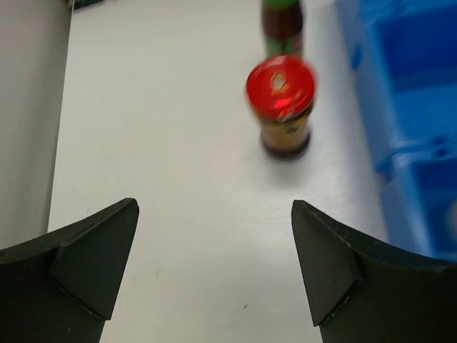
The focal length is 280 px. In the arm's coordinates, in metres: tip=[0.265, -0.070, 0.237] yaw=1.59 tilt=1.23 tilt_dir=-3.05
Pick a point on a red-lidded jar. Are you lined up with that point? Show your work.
Red-lidded jar: pixel (281, 83)
Going straight down, the gripper lands at: (255, 244)
Error right in the image ≈ 0.044 m
Error up in the image ≈ 0.132 m
Image right, in the arm's axes = (cos(yaw), sin(yaw)) = (cos(1.59), sin(1.59)) = (-0.019, 1.000)
Image up, in the arm's axes = (-sin(yaw), cos(yaw)) = (-1.000, -0.019)
Move = error right · image right + error up · image up = 0.044 · (-0.019, 1.000) + 0.132 · (-1.000, -0.019) = (-0.133, 0.041) m
New position = tip + move = (0.265, -0.070) + (-0.133, 0.041) = (0.132, -0.029) m
Length of the move = √((-0.133)² + 0.041²) = 0.139 m
Lined up (within 0.02 m)? 0.139 ≥ 0.02, so no
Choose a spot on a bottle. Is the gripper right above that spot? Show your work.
Bottle: pixel (281, 14)
Going straight down, the gripper lands at: (255, 244)
Error right in the image ≈ 0.050 m
Error up in the image ≈ 0.232 m
Image right, in the arm's axes = (cos(yaw), sin(yaw)) = (cos(1.59), sin(1.59)) = (-0.019, 1.000)
Image up, in the arm's axes = (-sin(yaw), cos(yaw)) = (-1.000, -0.019)
Move = error right · image right + error up · image up = 0.050 · (-0.019, 1.000) + 0.232 · (-1.000, -0.019) = (-0.233, 0.046) m
New position = tip + move = (0.265, -0.070) + (-0.233, 0.046) = (0.032, -0.024) m
Length of the move = √((-0.233)² + 0.046²) = 0.237 m
Lined up (within 0.02 m)? 0.237 ≥ 0.02, so no
